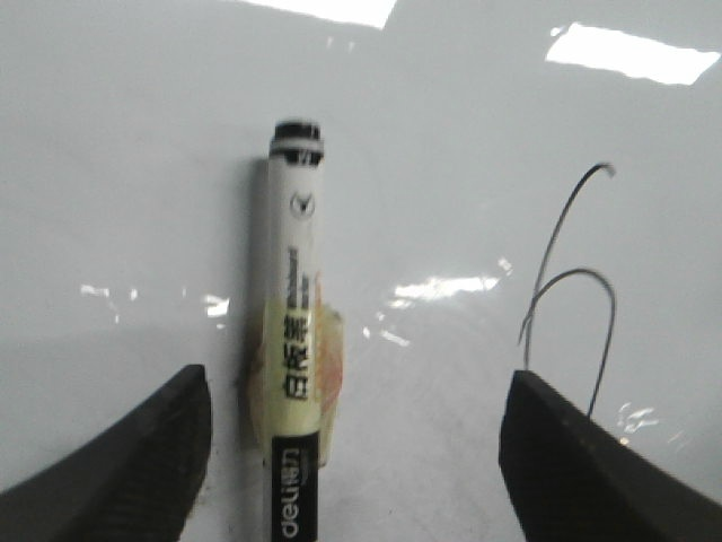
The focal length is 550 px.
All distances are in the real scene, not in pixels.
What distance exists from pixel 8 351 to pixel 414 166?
130 mm

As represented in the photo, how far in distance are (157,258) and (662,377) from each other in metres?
0.231

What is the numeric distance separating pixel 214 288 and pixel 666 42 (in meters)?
0.233

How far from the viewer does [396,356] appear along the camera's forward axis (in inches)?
7.49

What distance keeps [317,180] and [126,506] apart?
0.310 ft

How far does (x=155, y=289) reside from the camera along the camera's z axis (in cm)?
15.3

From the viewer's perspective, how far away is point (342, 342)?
0.547ft

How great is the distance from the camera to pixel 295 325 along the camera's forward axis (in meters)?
0.145

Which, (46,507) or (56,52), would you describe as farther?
(56,52)

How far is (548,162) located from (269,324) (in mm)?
138

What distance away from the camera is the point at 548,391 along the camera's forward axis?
0.342 feet

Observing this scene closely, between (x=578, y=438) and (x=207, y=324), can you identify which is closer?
(x=578, y=438)

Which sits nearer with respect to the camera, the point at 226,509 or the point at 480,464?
the point at 226,509

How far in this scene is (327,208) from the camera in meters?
0.178

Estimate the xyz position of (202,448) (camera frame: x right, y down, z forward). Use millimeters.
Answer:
(-30, 37, 104)

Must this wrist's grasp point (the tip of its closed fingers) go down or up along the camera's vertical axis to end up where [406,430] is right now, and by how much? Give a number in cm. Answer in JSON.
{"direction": "down", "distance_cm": 3.0}

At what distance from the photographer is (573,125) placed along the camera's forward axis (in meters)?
0.231

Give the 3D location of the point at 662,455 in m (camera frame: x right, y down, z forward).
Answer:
(0.140, 0.097, 0.262)

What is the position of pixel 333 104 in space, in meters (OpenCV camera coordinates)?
(-0.009, -0.046, 0.178)

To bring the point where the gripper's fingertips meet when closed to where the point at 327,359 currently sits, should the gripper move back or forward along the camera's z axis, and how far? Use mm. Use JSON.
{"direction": "forward", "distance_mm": 39}

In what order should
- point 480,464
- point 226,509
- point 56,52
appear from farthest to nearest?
1. point 480,464
2. point 226,509
3. point 56,52

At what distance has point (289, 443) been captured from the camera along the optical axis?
14.4 cm

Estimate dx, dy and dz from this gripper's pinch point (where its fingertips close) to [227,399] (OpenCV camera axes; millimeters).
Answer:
(-39, 11, 47)

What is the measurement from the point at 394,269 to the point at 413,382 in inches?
1.58

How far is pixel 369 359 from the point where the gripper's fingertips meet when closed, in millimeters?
69

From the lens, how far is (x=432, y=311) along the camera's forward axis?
0.198 meters

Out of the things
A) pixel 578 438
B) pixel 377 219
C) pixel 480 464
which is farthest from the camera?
pixel 480 464
